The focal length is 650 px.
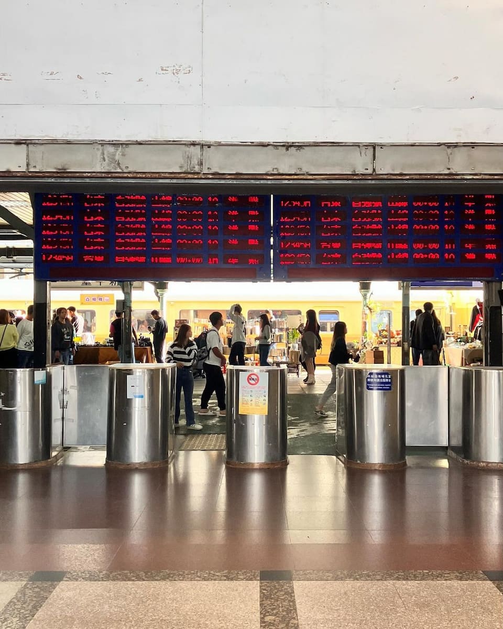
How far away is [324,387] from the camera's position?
15.0 meters

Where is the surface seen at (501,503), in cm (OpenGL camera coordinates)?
(218, -165, -563)

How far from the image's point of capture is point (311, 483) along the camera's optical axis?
6359 millimetres

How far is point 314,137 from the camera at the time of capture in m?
6.10

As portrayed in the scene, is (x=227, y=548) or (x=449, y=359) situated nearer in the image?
(x=227, y=548)

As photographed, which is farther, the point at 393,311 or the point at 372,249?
the point at 393,311

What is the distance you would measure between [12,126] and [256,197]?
107 inches

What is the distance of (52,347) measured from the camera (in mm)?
13461

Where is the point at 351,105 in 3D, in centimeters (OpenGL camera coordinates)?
(95, 199, -612)

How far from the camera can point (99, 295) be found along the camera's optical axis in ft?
71.0

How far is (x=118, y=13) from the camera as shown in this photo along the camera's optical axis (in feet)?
19.8

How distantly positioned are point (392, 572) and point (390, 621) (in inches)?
27.3

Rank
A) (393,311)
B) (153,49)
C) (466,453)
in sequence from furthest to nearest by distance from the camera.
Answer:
(393,311)
(466,453)
(153,49)

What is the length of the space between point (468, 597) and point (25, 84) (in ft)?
18.2

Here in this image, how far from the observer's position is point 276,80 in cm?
607

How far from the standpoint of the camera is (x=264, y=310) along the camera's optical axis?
2106cm

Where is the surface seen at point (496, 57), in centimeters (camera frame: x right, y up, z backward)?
(233, 244, -611)

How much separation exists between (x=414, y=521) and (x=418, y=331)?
21.9ft

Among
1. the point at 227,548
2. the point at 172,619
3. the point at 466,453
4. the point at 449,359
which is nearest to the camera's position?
the point at 172,619

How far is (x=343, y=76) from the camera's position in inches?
240

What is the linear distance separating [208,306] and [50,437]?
46.2 feet

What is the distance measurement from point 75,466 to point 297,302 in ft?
48.7

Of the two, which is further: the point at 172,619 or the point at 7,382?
the point at 7,382
